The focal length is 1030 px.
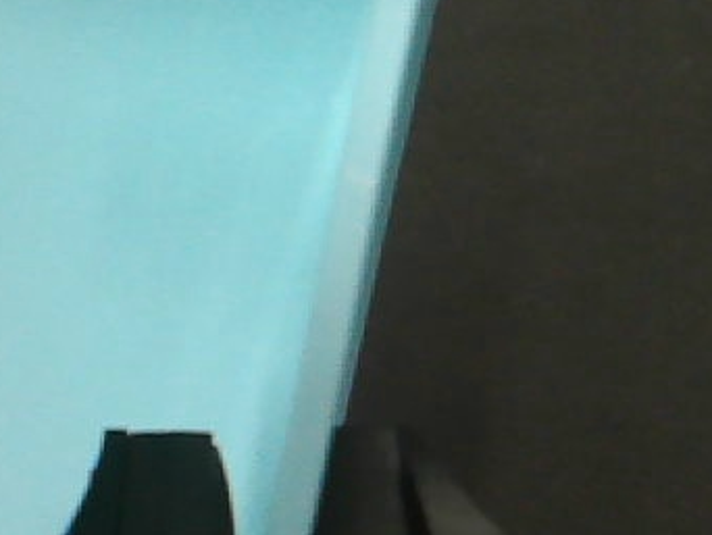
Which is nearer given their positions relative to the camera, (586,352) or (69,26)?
(69,26)

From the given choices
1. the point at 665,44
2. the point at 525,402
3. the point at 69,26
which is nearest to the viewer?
the point at 69,26

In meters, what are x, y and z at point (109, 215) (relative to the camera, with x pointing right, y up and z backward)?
(-0.052, 0.011, -0.213)

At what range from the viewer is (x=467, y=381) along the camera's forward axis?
0.511 metres

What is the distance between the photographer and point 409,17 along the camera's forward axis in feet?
0.405

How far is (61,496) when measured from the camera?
0.688 feet

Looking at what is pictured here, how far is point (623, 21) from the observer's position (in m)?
0.688

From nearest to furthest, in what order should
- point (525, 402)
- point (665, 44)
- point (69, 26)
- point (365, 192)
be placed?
point (365, 192), point (69, 26), point (525, 402), point (665, 44)

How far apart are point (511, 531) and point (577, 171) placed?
0.232 metres

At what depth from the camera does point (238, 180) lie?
0.217 m

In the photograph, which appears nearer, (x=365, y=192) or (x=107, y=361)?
(x=365, y=192)

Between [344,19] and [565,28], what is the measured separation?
1.659 ft

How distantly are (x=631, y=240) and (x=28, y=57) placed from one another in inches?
17.13

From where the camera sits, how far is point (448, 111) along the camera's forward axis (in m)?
0.670

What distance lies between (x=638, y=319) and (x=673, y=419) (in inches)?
2.26

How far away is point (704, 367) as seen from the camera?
0.527m

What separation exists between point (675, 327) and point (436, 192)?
0.143 meters

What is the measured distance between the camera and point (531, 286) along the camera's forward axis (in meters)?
0.558

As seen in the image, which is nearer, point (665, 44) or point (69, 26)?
point (69, 26)

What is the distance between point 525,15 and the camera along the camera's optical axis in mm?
701

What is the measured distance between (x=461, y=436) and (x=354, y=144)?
389 mm

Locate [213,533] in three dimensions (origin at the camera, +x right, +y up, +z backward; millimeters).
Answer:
(-13, -25, -96)

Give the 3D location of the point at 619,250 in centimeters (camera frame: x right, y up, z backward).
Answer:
(14.1, 1.0, -57.9)
